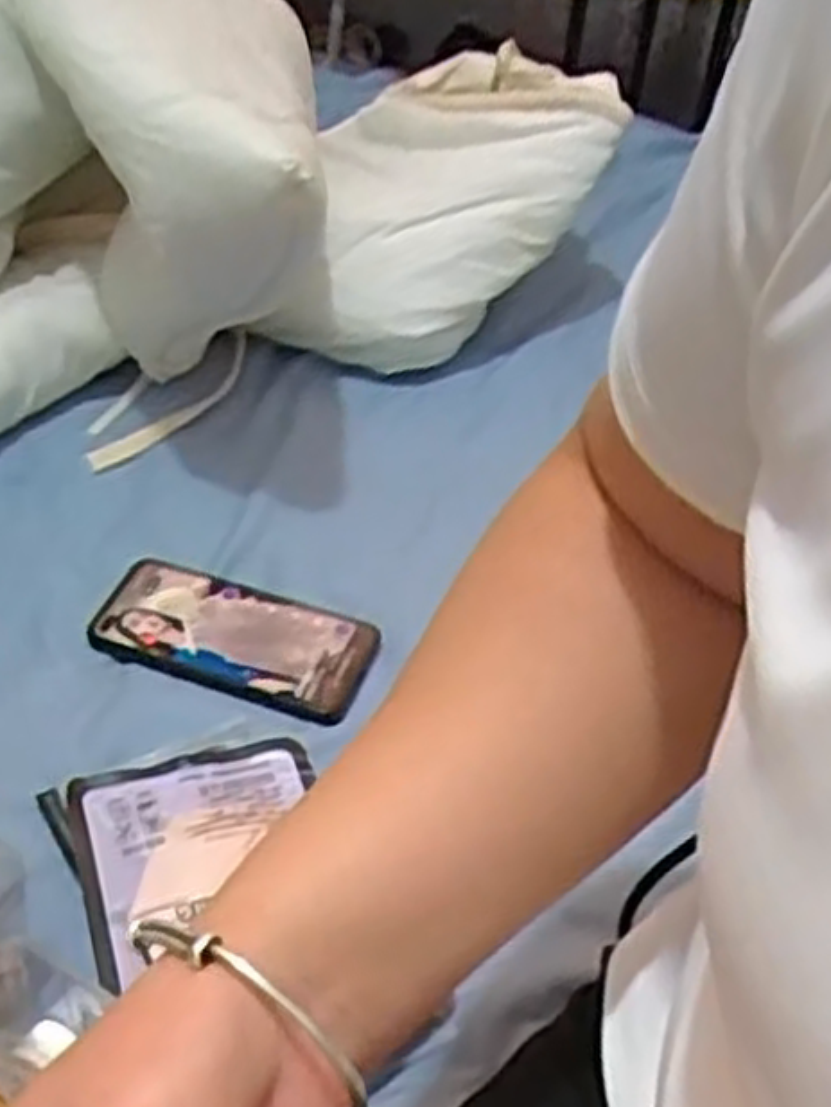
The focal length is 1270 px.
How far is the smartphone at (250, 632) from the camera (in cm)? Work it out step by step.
Opposite edges: (105, 599), (363, 681)
Physical span across the line of sight ≈ 14.7 cm
Span in pixels = √((363 - 105)² + (681 - 599)²) = 271 px
Depth = focal length × physical span / span in pixels = 1270 × 14.7 / 271 = 68.9 cm
